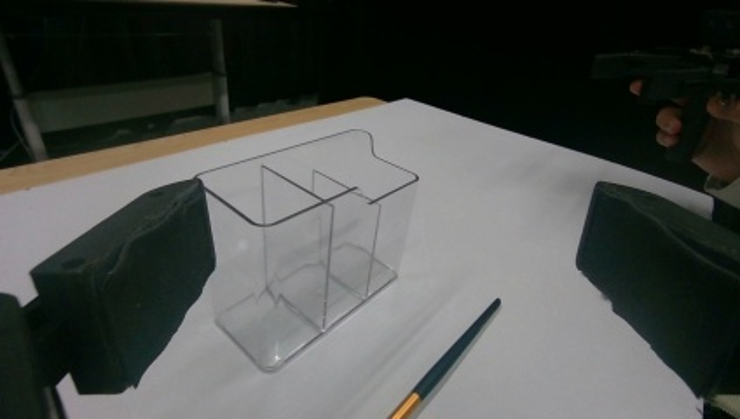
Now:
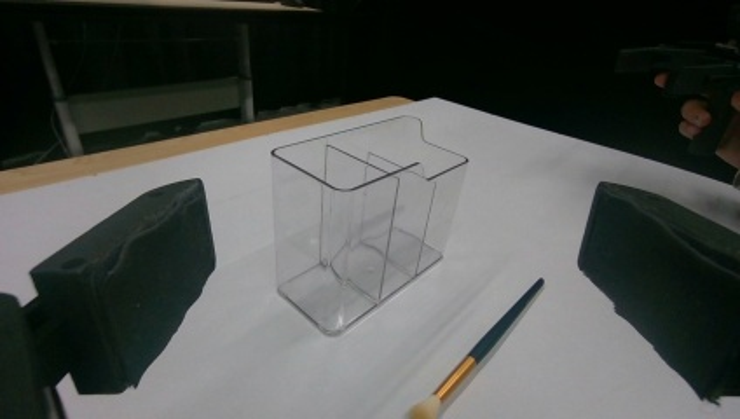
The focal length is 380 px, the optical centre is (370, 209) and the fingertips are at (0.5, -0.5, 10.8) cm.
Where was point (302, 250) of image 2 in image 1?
[246, 273]
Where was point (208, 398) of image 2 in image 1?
out of view
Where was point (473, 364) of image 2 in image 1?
[417, 400]
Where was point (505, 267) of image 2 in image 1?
[462, 286]
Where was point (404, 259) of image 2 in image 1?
[354, 281]
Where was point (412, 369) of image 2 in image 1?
[353, 407]
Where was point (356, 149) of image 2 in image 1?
[298, 168]
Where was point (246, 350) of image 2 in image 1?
[173, 391]
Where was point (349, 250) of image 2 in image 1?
[297, 272]
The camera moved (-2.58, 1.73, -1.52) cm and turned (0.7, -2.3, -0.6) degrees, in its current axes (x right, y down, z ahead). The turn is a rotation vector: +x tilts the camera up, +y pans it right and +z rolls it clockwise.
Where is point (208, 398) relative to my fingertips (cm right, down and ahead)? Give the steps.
Same point in image 1: out of view, so can't triangulate
Depth by eye ~ 18.7 cm
Right of the camera = (x - centre x) * depth / focal length = (208 - 370) * 18.7 / 380 = -8.0 cm
Down from the camera = (y - centre y) * depth / focal length = (398 - 209) * 18.7 / 380 = 9.3 cm
From the fingertips = (right, down, depth) - fingertips = (-8.0, 9.3, 18.7) - (0.5, -0.5, 10.8) = (-8.5, 9.8, 7.9) cm
Is that point where the fingertips would close? no
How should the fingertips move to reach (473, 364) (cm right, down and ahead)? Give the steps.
Same point in image 1: (417, 400)
Lens distortion: small
With the camera's turn undone = (417, 400) rotated by (-0.7, 2.3, 0.6) degrees = (431, 408)
Disparity in y = 408 - 364 = 44 px
Pixels from centre = 408 - 209 = 199 px
Depth = (focal length * move down - pixels from centre * move ahead) / disparity = (380 * 1.73 - 199 * (-1.52)) / 44 = (657.4 - (-302.48)) / 44 = 959.88 / 44 = 21.8 cm
Right of the camera = (x - centre x) * depth / focal length = (473 - 370) * 21.8 / 380 = 5.9 cm
Down from the camera = (y - centre y) * depth / focal length = (364 - 209) * 21.8 / 380 = 8.9 cm
From the fingertips = (right, down, depth) - fingertips = (5.9, 8.9, 21.8) - (0.5, -0.5, 10.8) = (5.4, 9.4, 11.0) cm
Is that point where the fingertips would close? no
